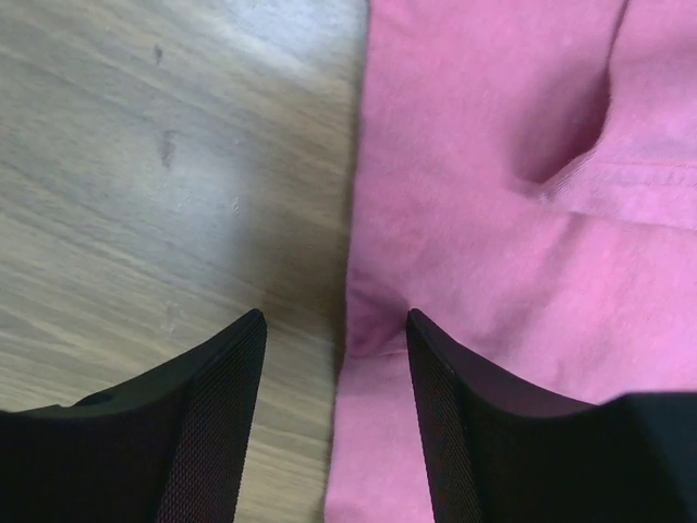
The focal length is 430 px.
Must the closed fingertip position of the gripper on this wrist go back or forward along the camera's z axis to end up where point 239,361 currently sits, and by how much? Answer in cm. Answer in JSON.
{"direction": "back", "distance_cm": 3.2}

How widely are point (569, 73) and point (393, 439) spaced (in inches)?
5.79

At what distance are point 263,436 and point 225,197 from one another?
9.9 cm

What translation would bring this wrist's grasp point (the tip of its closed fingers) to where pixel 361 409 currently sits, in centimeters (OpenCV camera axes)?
(1.0, 4.0, 2.1)

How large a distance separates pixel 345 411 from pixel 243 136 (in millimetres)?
110

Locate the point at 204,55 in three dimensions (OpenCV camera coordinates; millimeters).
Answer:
(-42, -60, 120)

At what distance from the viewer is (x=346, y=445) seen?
6.97 inches

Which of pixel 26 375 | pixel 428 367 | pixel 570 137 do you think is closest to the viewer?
pixel 428 367

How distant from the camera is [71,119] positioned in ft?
0.410

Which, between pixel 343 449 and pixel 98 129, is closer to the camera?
pixel 98 129

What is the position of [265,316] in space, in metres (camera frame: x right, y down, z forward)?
(-0.031, 0.017, 0.153)

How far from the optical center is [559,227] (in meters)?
0.144

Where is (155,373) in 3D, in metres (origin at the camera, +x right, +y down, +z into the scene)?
(-0.042, 0.023, 0.091)

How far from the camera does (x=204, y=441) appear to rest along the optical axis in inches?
3.54

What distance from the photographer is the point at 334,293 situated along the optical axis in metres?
0.150

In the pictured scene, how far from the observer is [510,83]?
0.126 metres

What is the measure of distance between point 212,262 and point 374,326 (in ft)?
0.200

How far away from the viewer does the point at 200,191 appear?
13.5 cm

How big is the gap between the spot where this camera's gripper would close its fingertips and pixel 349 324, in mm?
9

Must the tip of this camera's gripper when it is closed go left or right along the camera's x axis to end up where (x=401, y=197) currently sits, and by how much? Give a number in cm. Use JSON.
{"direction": "right", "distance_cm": 2.2}

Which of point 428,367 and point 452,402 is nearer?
point 452,402

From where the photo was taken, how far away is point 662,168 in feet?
0.442

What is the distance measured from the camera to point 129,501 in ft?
0.213

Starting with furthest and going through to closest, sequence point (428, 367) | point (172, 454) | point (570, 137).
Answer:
point (570, 137) → point (428, 367) → point (172, 454)

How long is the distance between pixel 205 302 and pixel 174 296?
1.1 cm

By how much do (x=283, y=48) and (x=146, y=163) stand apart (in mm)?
54
